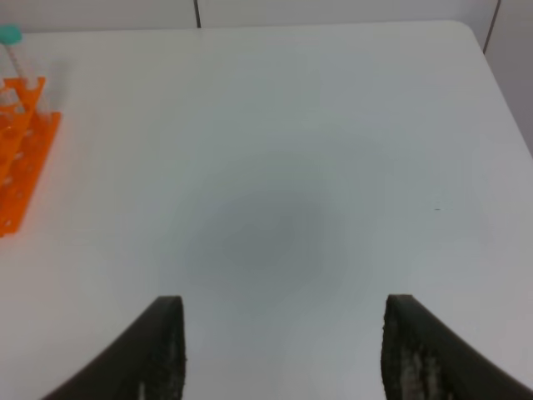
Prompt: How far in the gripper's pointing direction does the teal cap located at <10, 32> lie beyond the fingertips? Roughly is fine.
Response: 38 cm

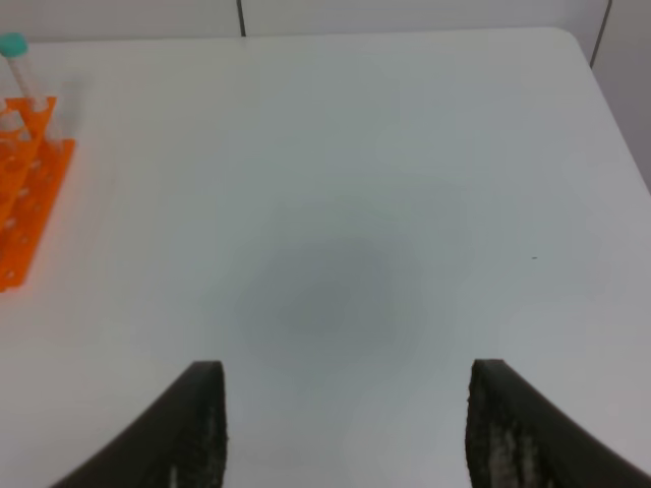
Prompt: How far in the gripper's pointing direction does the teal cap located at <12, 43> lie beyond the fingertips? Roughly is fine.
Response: 38 cm

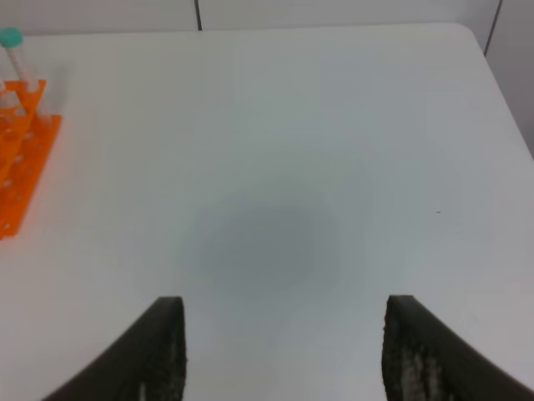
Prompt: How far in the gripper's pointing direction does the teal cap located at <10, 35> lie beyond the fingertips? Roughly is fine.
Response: 38 cm

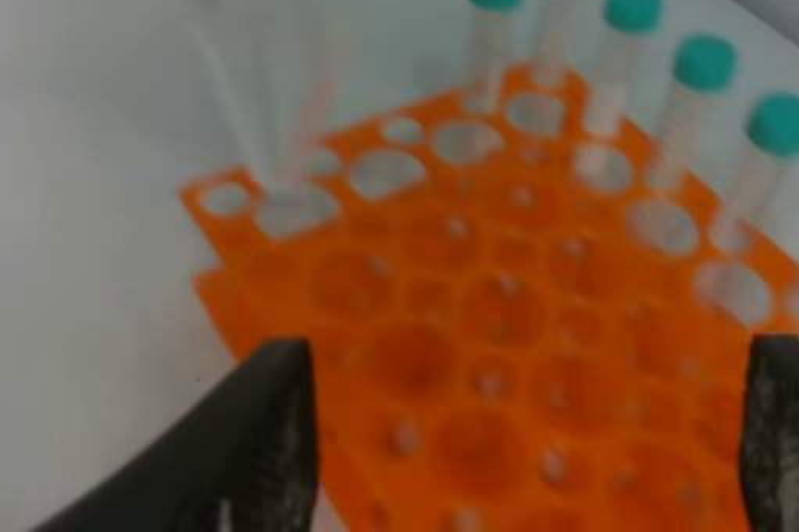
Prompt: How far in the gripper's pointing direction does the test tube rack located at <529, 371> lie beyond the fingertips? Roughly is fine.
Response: 16 cm

